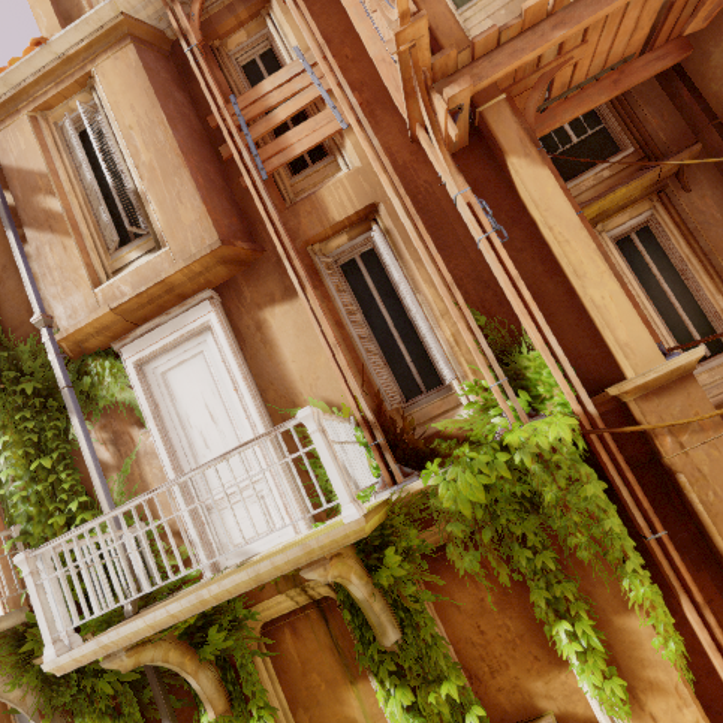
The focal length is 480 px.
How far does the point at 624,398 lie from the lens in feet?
17.9

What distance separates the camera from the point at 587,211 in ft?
24.4

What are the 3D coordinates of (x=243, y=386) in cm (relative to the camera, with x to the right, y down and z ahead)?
(-160, 36, 645)

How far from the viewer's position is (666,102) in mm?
7691

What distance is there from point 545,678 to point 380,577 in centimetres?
228

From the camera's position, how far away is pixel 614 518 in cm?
489

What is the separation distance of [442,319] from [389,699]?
15.0 ft

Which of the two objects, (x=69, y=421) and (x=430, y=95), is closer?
(x=430, y=95)

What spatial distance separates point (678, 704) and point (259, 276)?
707 cm

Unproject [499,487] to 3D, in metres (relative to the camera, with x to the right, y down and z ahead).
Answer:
(1.54, 1.42, 5.28)

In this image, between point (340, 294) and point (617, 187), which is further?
point (617, 187)

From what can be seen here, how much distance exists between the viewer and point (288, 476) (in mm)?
6144

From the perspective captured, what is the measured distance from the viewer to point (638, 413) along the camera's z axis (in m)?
5.39

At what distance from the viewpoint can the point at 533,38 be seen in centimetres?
577

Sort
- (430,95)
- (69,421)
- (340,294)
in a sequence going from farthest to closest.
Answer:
(69,421), (340,294), (430,95)

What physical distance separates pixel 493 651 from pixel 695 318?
5.88 metres

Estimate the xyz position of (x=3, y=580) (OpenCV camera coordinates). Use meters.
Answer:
(-4.82, 2.96, 6.20)

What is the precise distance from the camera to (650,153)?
7782 mm

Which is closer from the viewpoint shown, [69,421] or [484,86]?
[484,86]

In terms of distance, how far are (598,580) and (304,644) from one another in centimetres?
363

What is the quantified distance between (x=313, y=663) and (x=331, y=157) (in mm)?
7023

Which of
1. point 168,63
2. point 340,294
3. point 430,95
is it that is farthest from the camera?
point 168,63

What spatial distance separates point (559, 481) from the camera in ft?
16.7
